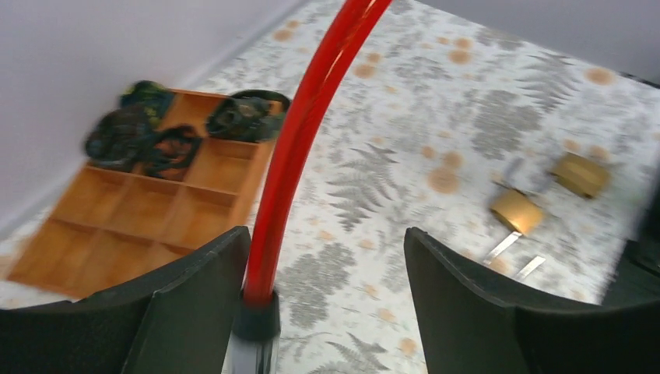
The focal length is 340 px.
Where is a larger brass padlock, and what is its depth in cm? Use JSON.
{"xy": [583, 177], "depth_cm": 46.6}
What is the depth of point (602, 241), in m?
0.438
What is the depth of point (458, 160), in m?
0.514
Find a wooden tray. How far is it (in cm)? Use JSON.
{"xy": [129, 221], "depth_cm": 48.3}
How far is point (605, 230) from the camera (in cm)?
44.5
